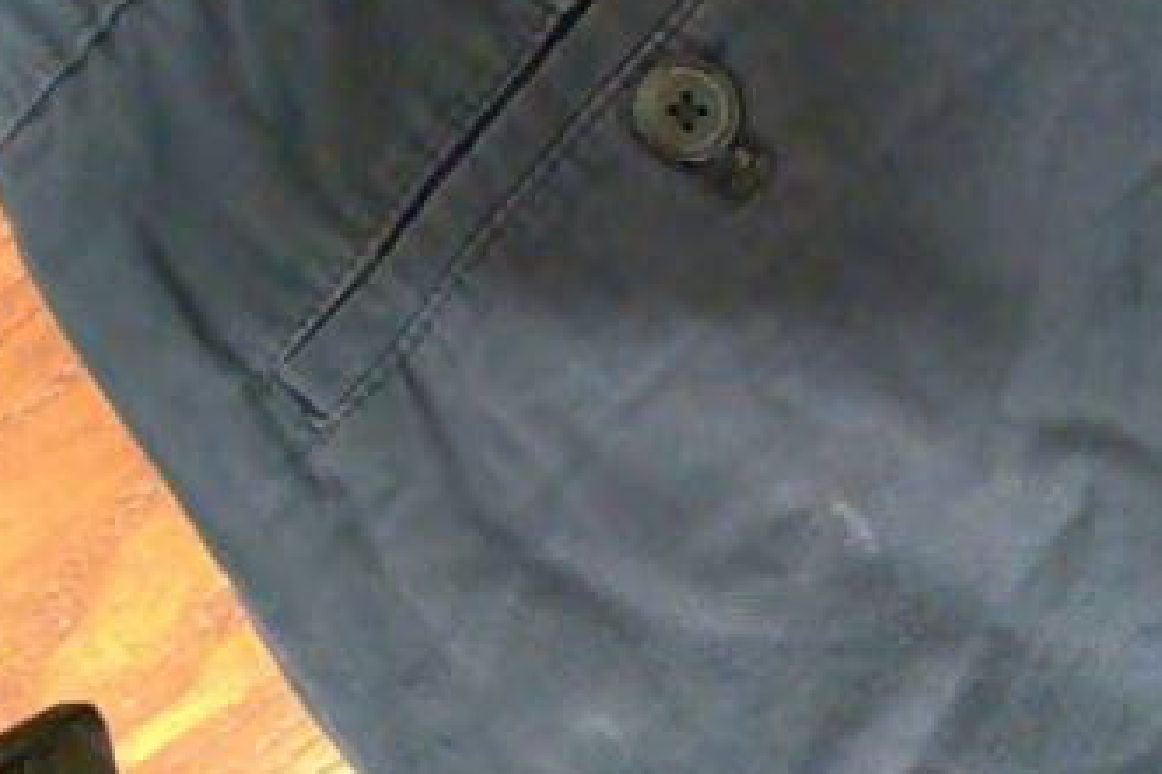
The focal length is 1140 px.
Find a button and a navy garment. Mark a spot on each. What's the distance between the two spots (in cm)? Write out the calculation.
Button: at (687, 96), depth ≈ 16.5 cm
Navy garment: at (796, 506), depth ≈ 16.6 cm
Offset across the image ≈ 6.2 cm
Depth offset = 16.6 - 16.5 = 0.1 cm
Straight-line distance = √(offset across the image² + depth offset²) = √(6.2² + 0.1²) = 6.2 cm
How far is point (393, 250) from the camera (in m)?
0.170
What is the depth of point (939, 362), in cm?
16.3
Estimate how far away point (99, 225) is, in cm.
17.5
